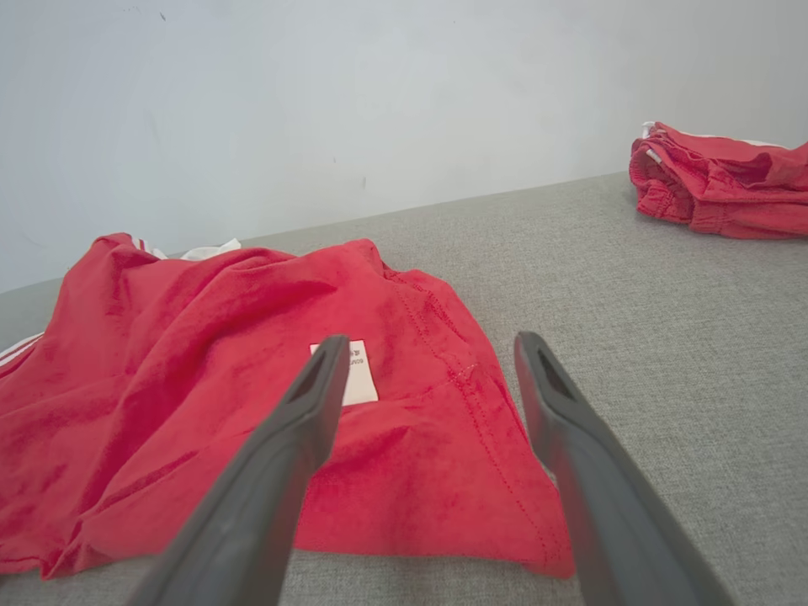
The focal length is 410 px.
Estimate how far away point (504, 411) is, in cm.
18.8
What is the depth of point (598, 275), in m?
0.266
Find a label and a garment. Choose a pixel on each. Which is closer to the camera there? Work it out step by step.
Label: pixel (362, 392), depth ≈ 18.9 cm
Garment: pixel (739, 188), depth ≈ 26.3 cm
Comparison: 18.9 < 26.3
Closer: label
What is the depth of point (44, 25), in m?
0.486
